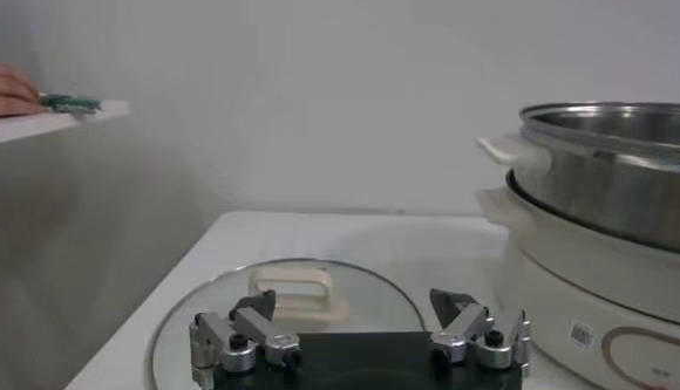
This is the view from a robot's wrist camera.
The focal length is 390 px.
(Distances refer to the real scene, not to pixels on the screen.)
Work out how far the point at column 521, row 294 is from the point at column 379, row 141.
The actual distance between the point at column 521, row 294 and the point at column 379, row 141 is close to 36.5 cm.
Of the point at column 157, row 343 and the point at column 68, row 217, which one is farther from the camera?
Given the point at column 68, row 217 and the point at column 157, row 343, the farther one from the lens is the point at column 68, row 217.
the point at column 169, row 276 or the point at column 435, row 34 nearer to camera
The point at column 169, row 276 and the point at column 435, row 34 differ in depth, and the closer of them is the point at column 169, row 276.
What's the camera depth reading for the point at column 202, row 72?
The distance from the camera to the point at column 202, row 72 is 64.9 cm.
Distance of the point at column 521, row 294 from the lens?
The distance between the lens and the point at column 521, row 294 is 37.8 cm.
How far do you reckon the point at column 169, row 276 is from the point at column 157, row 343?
As the crow flies, the point at column 169, row 276 to the point at column 157, row 343 is 13.3 cm.
